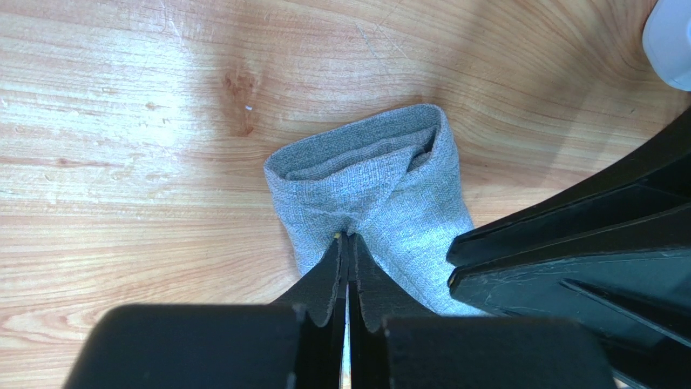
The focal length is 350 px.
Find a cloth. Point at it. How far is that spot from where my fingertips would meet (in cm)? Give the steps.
Where the fingertips would meet: at (348, 242), depth ~ 14.9 cm
Cloth: at (363, 180), depth ~ 14.5 cm
Ahead = object depth - fingertip depth = 14.5 - 14.9 = -0.4 cm
Right of the fingertips ~ 0.6 cm
Down from the fingertips ~ -2.6 cm
Straight-line distance = sqrt(ahead**2 + right**2 + down**2) = sqrt((-0.4)**2 + 0.6**2 + (-2.6)**2) = 2.7 cm
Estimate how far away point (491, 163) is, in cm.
18.7
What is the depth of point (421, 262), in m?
0.176
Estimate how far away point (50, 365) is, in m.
0.172
